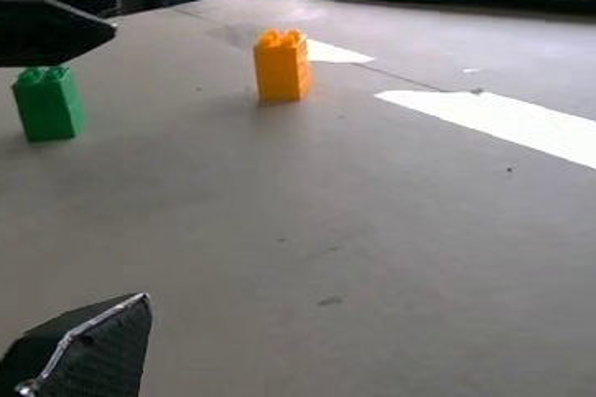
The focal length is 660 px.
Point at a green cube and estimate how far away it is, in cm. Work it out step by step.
Position in the image: (48, 104)
Edge pixels: (18, 111), (79, 97)
Apparent size = √((79 − 18)² + (111 − 97)²) = 63 px
True size ≈ 3.8 cm
Distance from the camera = focal length × true size / apparent size = 660 × 3.8 / 63 = 39.8 cm
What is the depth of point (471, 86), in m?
0.463
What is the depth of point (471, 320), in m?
0.234
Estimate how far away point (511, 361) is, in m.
0.214
